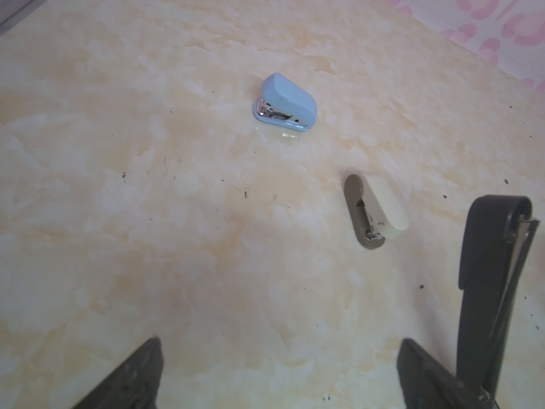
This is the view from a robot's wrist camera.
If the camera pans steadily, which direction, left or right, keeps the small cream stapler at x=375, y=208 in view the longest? right
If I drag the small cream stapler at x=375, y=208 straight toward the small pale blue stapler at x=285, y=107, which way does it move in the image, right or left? left
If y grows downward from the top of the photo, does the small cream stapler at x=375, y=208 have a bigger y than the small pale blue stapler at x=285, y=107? yes
